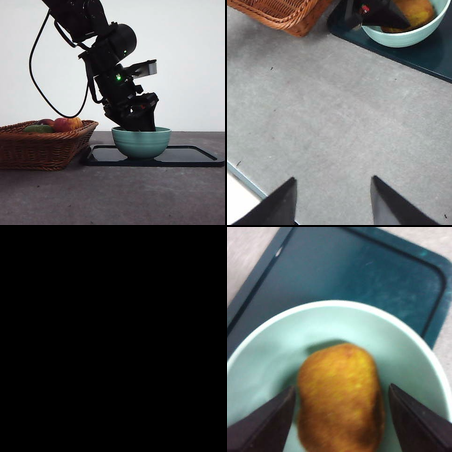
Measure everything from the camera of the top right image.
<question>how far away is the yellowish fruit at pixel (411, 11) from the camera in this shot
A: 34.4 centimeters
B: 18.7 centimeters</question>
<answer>A</answer>
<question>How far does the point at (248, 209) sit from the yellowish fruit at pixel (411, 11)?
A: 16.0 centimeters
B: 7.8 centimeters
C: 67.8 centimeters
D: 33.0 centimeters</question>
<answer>D</answer>
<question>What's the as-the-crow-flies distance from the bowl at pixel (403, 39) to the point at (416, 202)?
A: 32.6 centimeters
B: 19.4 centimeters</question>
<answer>B</answer>
